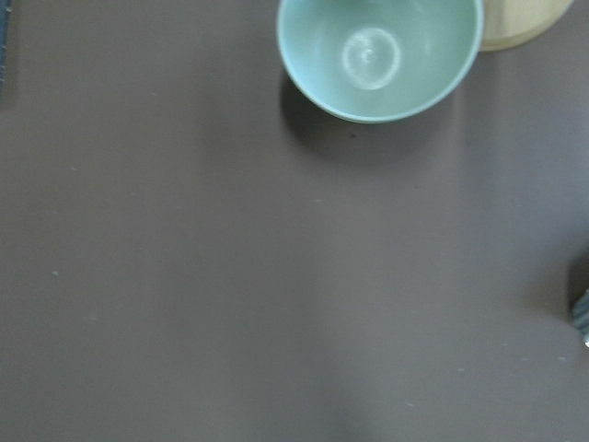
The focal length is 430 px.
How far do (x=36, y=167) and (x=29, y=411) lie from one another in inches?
8.04

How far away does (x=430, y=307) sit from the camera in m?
0.33

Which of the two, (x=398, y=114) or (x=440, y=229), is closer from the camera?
(x=398, y=114)

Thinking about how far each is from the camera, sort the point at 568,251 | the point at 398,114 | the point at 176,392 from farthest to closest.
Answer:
the point at 176,392 → the point at 568,251 → the point at 398,114

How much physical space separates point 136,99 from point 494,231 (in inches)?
12.01

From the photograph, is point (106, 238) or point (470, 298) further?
point (106, 238)

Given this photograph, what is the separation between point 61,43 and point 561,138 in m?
0.41

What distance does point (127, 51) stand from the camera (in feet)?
1.17

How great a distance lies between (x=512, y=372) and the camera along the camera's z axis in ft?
1.05

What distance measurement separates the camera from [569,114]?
1.058 feet

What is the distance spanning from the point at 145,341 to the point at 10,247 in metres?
0.14

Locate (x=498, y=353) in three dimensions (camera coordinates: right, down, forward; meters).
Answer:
(0.153, 0.101, 0.322)

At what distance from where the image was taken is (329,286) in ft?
1.10

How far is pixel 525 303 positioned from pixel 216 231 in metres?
0.24

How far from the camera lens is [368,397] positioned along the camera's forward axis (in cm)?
33.0

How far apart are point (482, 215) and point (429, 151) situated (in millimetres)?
63

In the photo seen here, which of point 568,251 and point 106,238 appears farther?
point 106,238

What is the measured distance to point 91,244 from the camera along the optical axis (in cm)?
35.3

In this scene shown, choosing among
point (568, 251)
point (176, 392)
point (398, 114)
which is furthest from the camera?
point (176, 392)

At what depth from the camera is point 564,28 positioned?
32.4 cm

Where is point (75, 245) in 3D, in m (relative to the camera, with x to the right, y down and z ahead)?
(-0.184, 0.021, 0.354)

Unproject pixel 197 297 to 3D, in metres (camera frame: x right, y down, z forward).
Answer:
(-0.079, 0.063, 0.344)

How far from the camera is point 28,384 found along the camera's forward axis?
0.35 m
